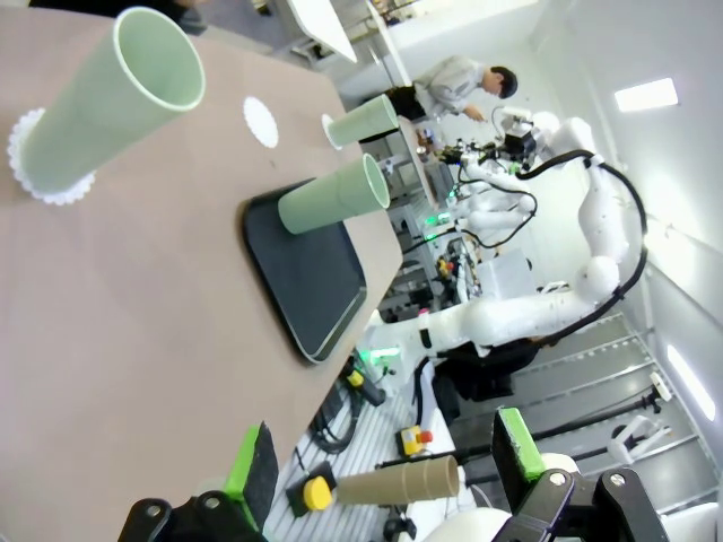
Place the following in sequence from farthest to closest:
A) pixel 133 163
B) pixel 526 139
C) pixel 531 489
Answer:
pixel 526 139
pixel 133 163
pixel 531 489

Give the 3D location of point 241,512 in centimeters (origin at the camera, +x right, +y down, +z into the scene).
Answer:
(-3.0, 5.9, 8.9)

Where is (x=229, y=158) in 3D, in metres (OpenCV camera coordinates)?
(-0.186, -0.168, 0.547)

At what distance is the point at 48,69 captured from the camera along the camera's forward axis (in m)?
0.278

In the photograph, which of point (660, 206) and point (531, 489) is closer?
point (531, 489)

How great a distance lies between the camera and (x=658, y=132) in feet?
8.530

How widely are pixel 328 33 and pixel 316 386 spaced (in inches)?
50.96

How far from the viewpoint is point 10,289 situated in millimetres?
224

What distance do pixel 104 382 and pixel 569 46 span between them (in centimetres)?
482.6

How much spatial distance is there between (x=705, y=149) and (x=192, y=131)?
3.112 metres

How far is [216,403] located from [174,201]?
0.226 m

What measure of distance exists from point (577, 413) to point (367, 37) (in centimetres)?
425.2

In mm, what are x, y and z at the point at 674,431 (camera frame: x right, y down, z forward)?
(2609, 1287, 2532)

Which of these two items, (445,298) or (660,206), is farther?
(660,206)

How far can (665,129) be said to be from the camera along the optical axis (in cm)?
246.3

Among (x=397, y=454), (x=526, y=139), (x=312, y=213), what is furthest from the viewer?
(x=397, y=454)

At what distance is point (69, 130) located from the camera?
0.728 ft

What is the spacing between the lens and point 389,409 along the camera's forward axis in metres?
1.158

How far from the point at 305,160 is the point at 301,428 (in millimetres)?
505

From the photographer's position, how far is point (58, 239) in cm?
27.6

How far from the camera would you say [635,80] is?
2.609m

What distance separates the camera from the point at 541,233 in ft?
16.834

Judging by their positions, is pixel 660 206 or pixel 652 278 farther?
pixel 652 278
